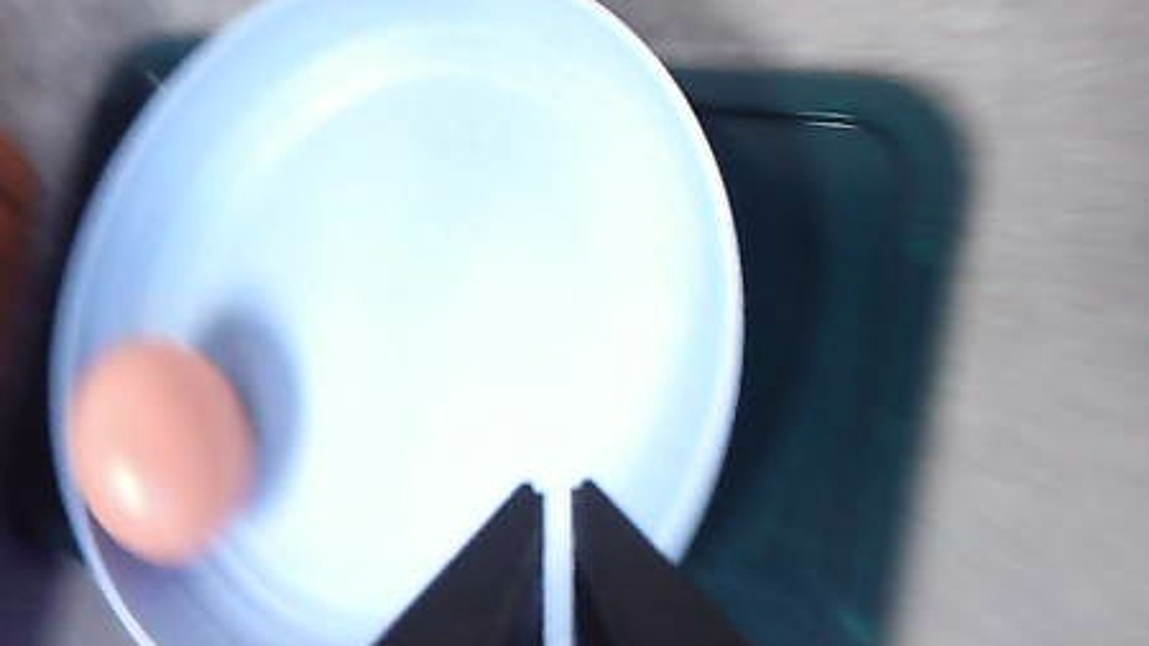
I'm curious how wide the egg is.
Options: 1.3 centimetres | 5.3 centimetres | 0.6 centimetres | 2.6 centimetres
5.3 centimetres
